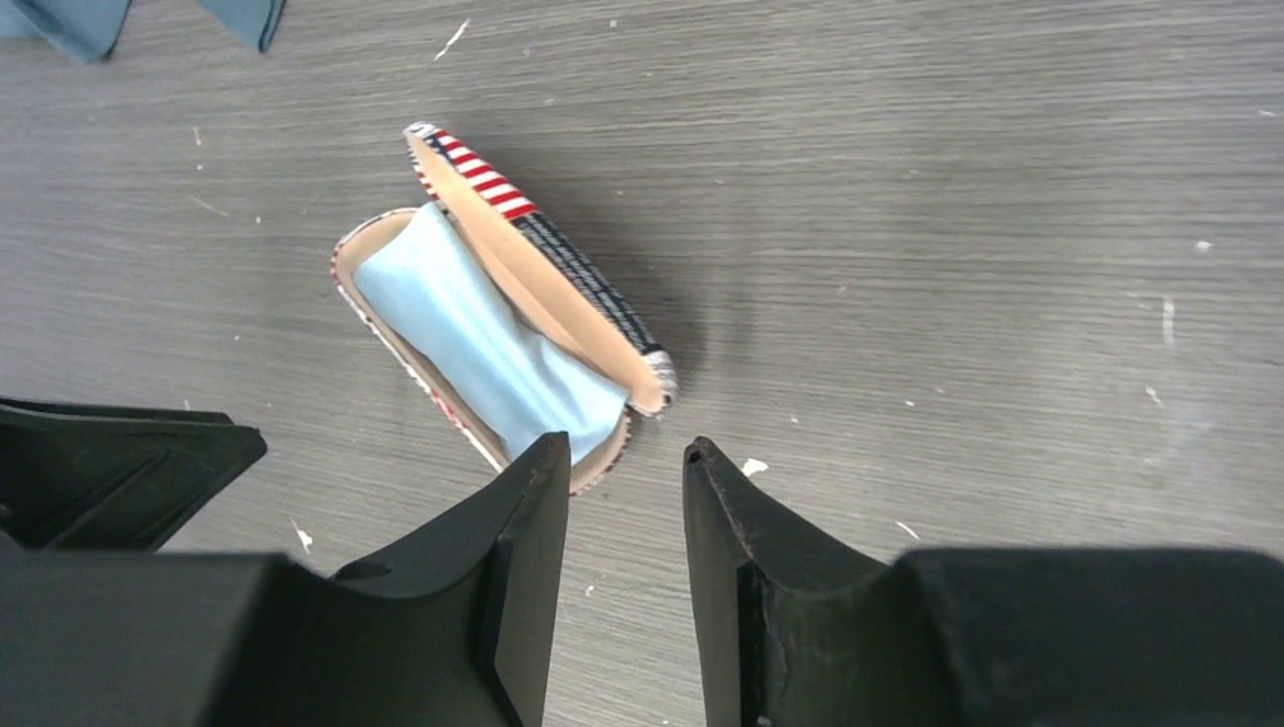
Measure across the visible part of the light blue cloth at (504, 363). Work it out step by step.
Real size ≈ 13.4 cm
Endpoints: (385, 247), (592, 449)
Apparent size = √((592 − 385)² + (449 − 247)²) = 289 px
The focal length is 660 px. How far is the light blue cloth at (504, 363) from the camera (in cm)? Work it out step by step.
Distance = focal length × real size / apparent size = 660 × 13.4 / 289 = 30.6 cm
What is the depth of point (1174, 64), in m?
0.21
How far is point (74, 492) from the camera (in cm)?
21.1
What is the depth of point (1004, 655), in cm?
3.1
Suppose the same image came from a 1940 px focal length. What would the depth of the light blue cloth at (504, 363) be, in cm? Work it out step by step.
Distance = focal length × real size / apparent size = 1940 × 13.4 / 289 = 90.0 cm
